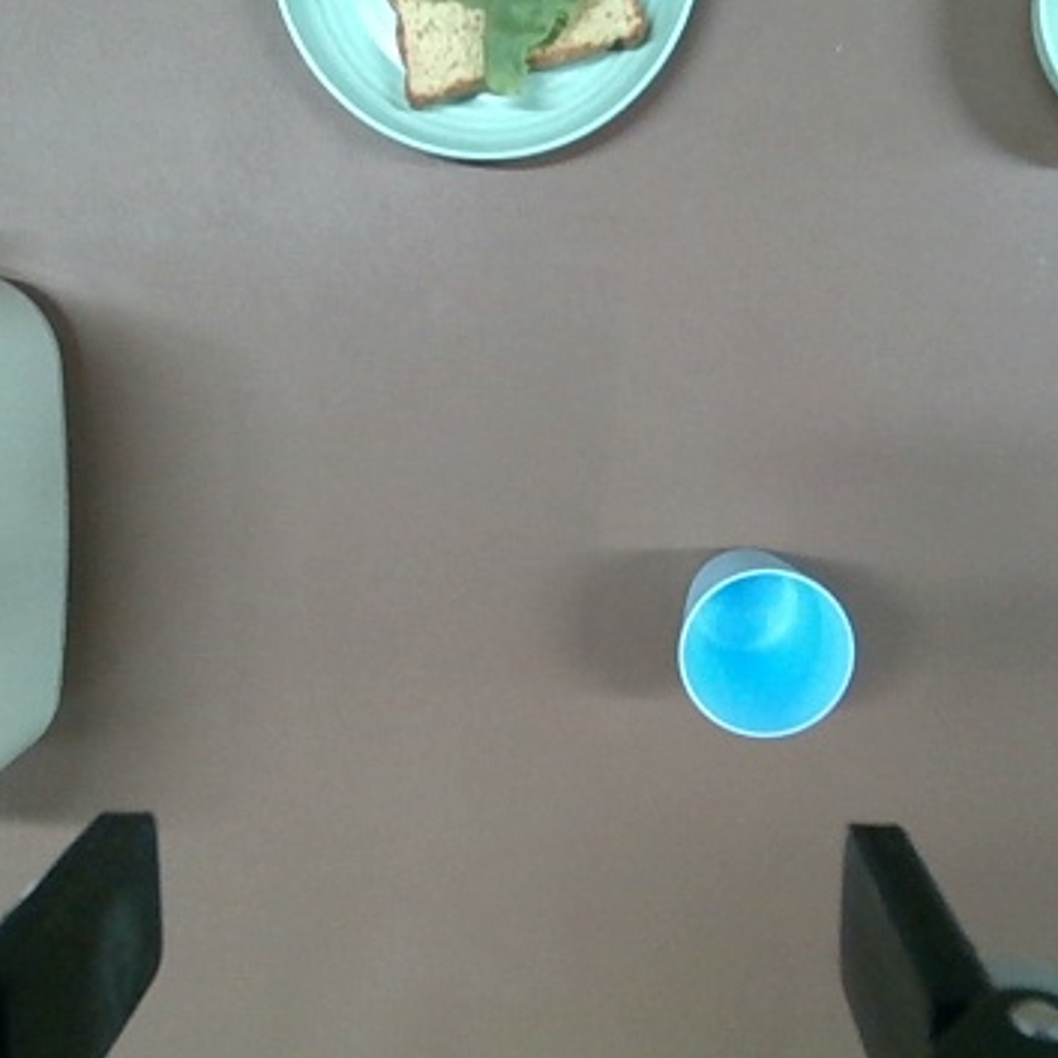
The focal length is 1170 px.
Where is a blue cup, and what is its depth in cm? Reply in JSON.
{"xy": [762, 630], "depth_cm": 58.2}
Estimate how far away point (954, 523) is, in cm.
58.4
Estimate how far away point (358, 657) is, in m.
0.604
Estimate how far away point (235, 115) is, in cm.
56.6
